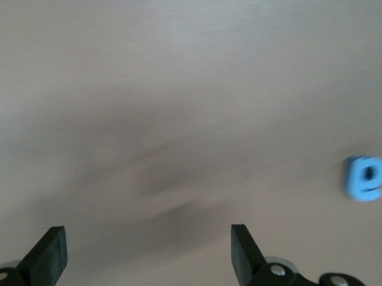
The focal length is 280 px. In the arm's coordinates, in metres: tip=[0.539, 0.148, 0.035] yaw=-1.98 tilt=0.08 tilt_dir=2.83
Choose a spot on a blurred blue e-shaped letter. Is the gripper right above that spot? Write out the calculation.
Blurred blue e-shaped letter: at (367, 178)
Spot straight below the gripper: (152, 199)
Offset right in the image ~ 0.160 m
Offset up in the image ~ 0.011 m
Image right, in the arm's axes = (cos(yaw), sin(yaw)) = (cos(-1.98), sin(-1.98)) = (-0.398, -0.917)
Image up, in the arm's axes = (-sin(yaw), cos(yaw)) = (0.917, -0.398)
Move = offset right * image right + offset up * image up = 0.160 * (-0.398, -0.917) + 0.011 * (0.917, -0.398) = (-0.054, -0.151) m
New position = tip + move = (0.539, 0.148) + (-0.054, -0.151) = (0.485, -0.003) m
Length of the move = sqrt((-0.054)**2 + (-0.151)**2) = 0.160 m
Lined up (within 0.02 m)? 0.160 >= 0.02, so no
